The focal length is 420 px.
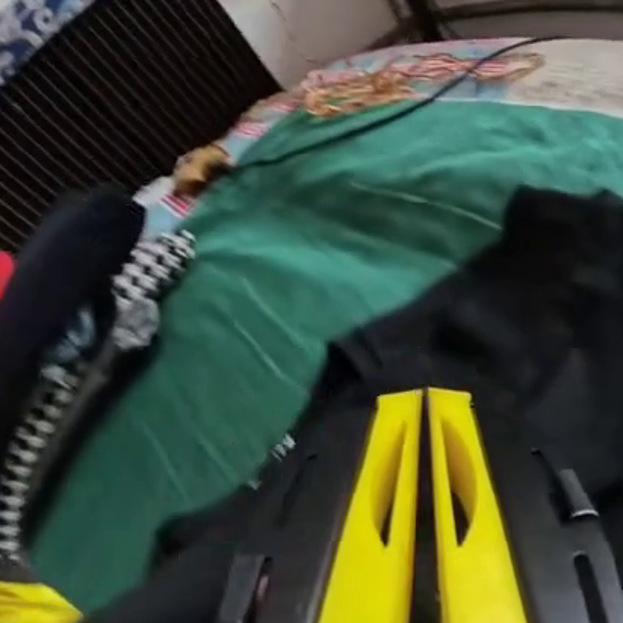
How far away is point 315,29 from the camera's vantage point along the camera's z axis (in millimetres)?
1412

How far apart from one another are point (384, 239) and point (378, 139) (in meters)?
0.226

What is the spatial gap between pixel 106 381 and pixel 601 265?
72.2 centimetres

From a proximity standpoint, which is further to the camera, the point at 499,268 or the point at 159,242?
the point at 159,242

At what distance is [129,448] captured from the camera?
62.2cm

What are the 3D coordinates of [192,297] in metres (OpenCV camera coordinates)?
(-0.208, -0.030, 0.754)

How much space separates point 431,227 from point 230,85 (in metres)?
1.062

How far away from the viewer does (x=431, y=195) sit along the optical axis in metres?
0.521

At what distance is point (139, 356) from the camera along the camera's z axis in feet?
2.293

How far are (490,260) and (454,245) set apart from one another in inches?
2.27

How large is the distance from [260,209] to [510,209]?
49.8cm

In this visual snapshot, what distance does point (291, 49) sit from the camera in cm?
136.7

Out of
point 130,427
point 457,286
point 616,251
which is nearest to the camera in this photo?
point 616,251

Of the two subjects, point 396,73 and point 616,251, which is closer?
point 616,251

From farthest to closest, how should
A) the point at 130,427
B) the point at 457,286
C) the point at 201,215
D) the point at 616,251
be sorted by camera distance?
the point at 201,215 → the point at 130,427 → the point at 457,286 → the point at 616,251

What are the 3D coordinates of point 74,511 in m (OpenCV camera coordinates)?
(-0.419, 0.303, 0.627)

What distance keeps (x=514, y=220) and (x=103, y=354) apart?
61.7 cm

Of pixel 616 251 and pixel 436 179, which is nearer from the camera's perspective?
pixel 616 251

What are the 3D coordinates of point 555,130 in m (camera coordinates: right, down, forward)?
(0.294, -0.249, 0.473)

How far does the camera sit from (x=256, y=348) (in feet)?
1.864

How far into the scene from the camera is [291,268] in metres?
0.636

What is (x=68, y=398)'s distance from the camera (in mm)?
657

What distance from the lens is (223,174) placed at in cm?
100.9
